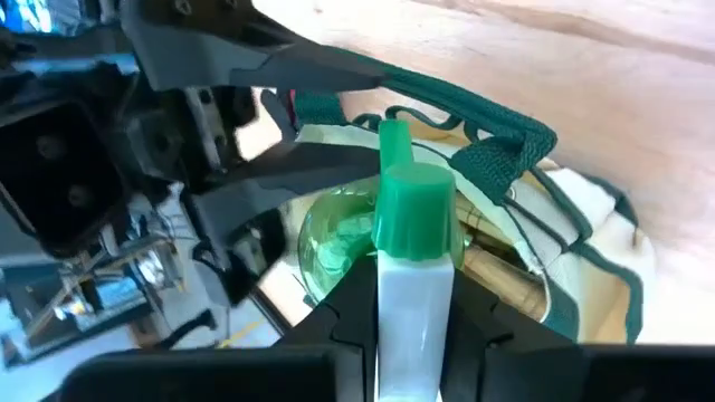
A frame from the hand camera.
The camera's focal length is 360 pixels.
Q1. Which is farther out, the spot at pixel [311, 41] or the spot at pixel [609, 236]?
A1. the spot at pixel [609, 236]

Q2. Does the spot at pixel [665, 314] sit beyond the 50cm mark from the camera?
A2. no

Q3. Along the viewing direction, how far away is the spot at pixel [381, 293]?
A3. around 7.2cm

Q4. What's the range from the camera to the spot at pixel [266, 259]?
A4. around 19.7cm

